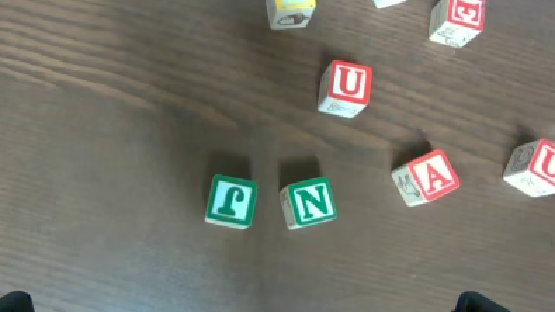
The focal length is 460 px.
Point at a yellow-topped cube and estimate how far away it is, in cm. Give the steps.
Pixel: (290, 0)
Edges: (267, 1), (315, 1)
Size in pixels = 315 - 267 = 48 px
Physical size ≈ 3.6 cm
Depth = focal length · physical size / size in pixels = 460 · 3.6 / 48 = 34.5 cm
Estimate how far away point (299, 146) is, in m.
0.35
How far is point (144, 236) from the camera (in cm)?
32.3
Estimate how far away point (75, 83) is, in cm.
34.4
